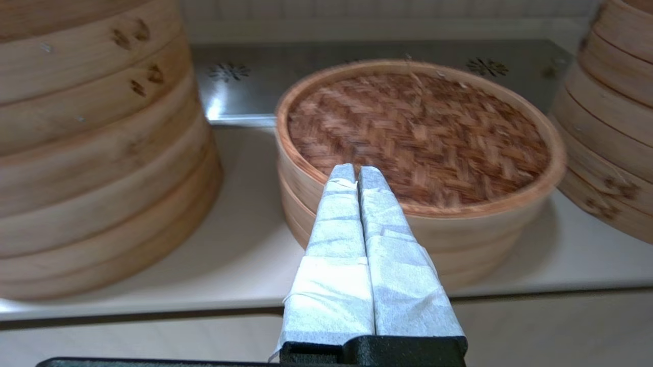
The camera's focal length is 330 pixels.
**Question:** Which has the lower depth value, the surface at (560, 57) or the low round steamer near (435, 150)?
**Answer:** the low round steamer near (435, 150)

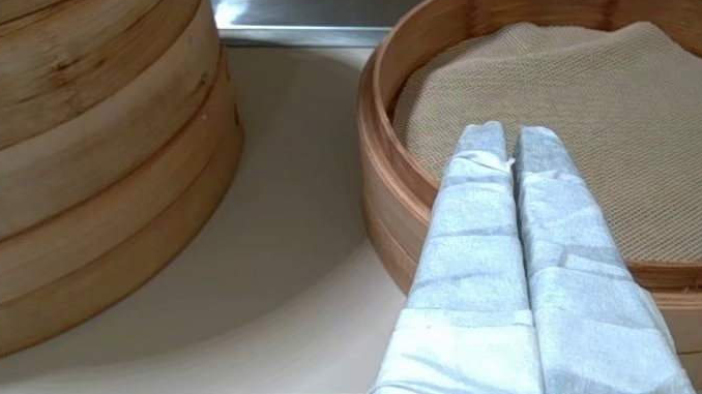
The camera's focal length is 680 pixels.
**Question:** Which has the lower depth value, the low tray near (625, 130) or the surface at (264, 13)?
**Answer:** the low tray near (625, 130)

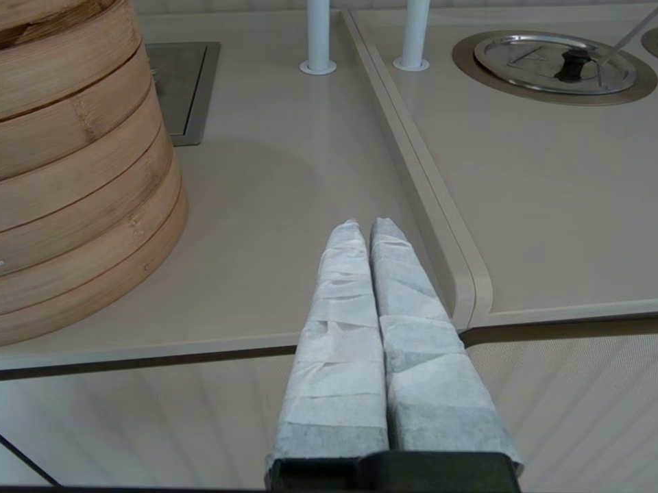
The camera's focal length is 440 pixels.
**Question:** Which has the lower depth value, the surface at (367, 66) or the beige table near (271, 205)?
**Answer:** the beige table near (271, 205)

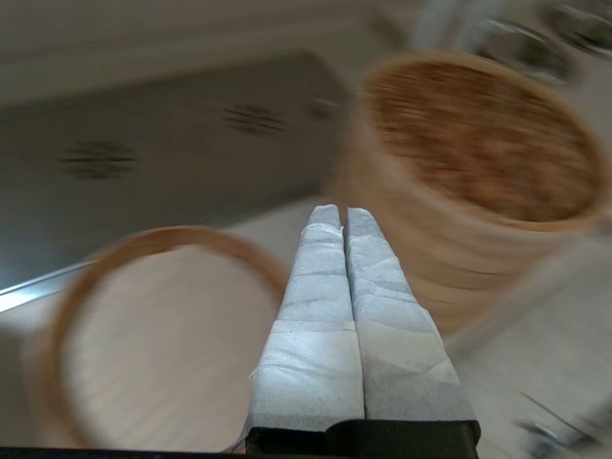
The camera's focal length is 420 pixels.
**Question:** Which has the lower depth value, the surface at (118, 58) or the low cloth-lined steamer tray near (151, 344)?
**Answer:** the low cloth-lined steamer tray near (151, 344)

